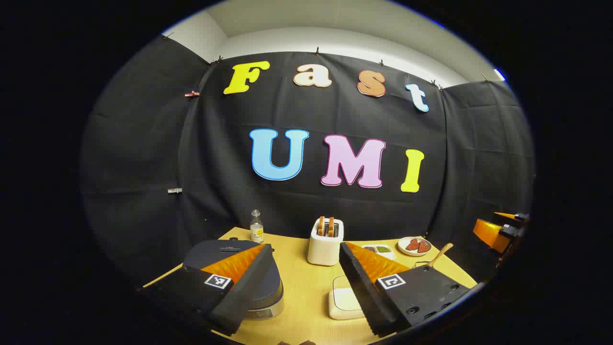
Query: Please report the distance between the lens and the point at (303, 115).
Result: 31.0 in
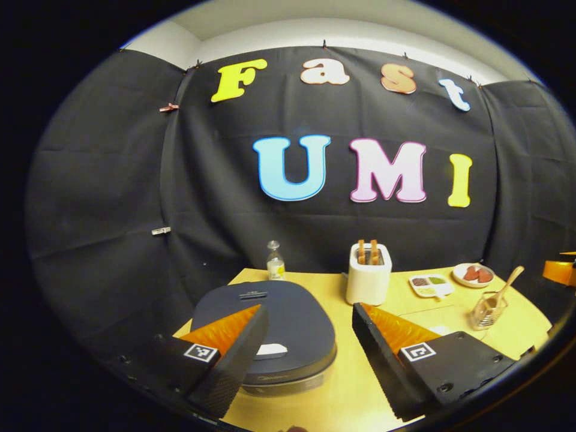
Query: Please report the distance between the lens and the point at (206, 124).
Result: 31.5 in
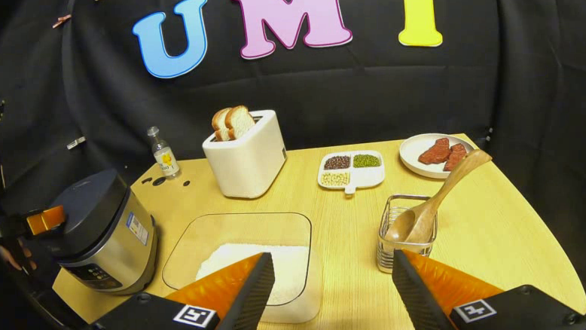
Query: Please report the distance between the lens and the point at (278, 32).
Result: 24.6 in
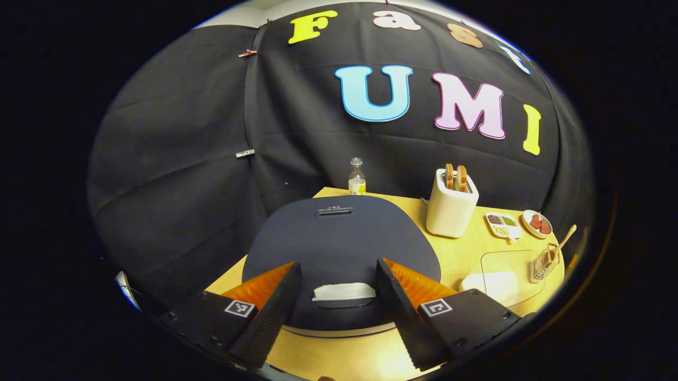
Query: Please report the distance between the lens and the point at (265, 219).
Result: 35.4 in
